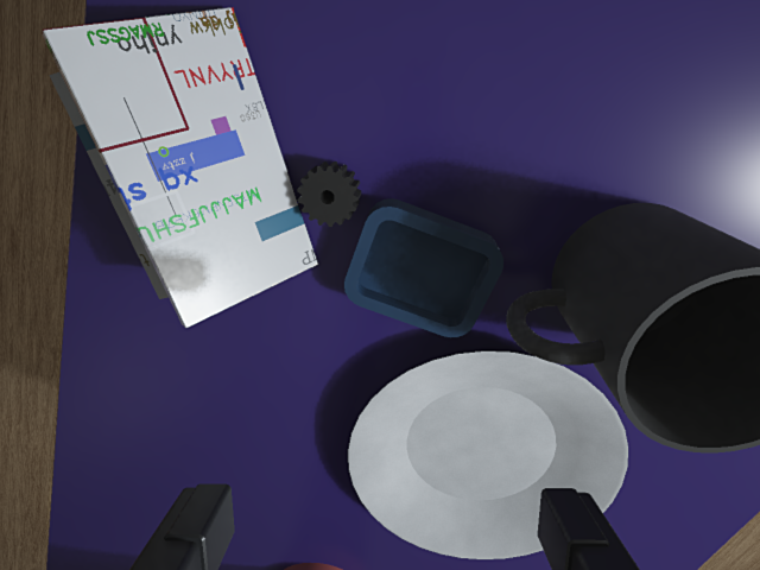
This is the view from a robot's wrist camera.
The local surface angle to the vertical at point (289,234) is 46°.
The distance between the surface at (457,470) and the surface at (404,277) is 167 millimeters.
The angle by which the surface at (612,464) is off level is 30°.
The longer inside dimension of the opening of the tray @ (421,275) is 69 millimeters.
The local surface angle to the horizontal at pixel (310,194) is 0°.
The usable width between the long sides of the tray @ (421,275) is 50 millimeters.
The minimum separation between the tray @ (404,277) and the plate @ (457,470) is 11 millimeters.
